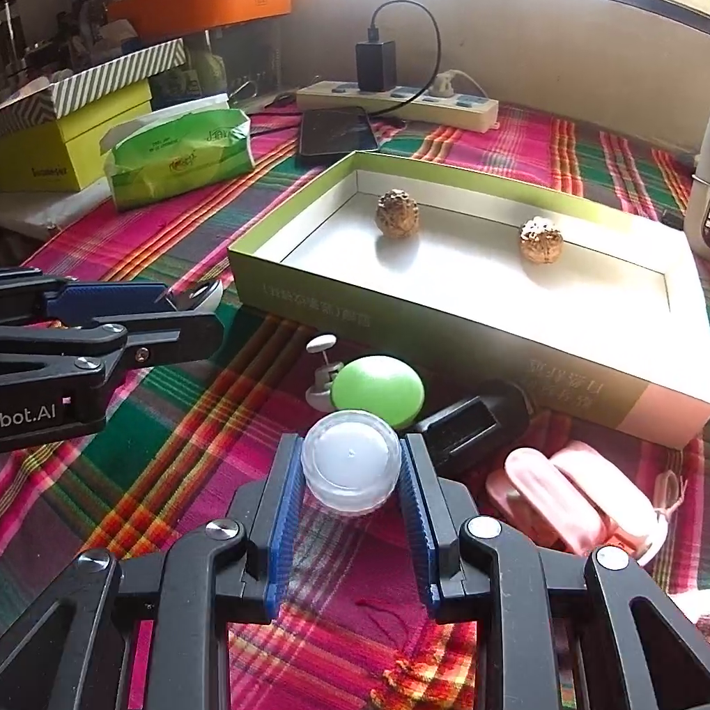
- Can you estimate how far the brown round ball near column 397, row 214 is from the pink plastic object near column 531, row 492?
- 179mm
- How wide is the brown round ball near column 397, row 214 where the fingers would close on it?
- 27mm
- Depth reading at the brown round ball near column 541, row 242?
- 231mm
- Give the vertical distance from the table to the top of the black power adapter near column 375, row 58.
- 96mm
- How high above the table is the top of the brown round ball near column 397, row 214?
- 30mm
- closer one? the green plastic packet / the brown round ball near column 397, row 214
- The brown round ball
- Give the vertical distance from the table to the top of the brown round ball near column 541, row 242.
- 25mm
